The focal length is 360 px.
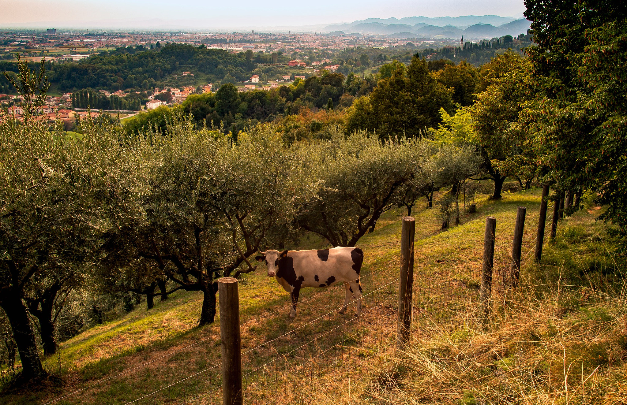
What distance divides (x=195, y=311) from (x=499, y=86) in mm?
19160

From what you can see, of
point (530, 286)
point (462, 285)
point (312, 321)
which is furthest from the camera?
point (462, 285)

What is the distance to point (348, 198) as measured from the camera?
1928 centimetres

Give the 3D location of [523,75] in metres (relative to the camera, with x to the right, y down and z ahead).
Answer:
(8.92, -5.40, 15.20)

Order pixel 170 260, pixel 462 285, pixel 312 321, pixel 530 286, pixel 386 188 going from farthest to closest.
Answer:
pixel 386 188, pixel 170 260, pixel 462 285, pixel 312 321, pixel 530 286

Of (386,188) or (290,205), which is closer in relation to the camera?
(290,205)

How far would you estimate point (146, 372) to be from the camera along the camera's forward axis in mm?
9391

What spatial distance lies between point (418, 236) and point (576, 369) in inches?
772

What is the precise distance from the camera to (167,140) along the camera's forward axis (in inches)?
454

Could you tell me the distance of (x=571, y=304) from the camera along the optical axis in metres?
6.34

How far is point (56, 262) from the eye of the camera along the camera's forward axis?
7863 mm

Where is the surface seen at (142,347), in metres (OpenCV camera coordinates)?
(-5.44, 4.60, 11.39)

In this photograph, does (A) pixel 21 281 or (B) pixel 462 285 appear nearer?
(A) pixel 21 281

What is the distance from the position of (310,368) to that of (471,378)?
3973 millimetres

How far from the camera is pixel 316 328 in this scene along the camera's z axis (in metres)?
10.5

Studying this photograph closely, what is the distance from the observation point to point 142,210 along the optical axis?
29.3ft

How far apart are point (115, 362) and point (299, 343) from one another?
5.37 m

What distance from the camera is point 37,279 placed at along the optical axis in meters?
8.73

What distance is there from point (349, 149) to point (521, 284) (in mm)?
16653

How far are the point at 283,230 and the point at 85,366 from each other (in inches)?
463

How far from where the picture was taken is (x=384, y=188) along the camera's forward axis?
63.6 ft

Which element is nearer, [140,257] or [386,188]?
[140,257]

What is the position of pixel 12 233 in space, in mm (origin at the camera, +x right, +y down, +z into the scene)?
(-5967, 621, 7090)
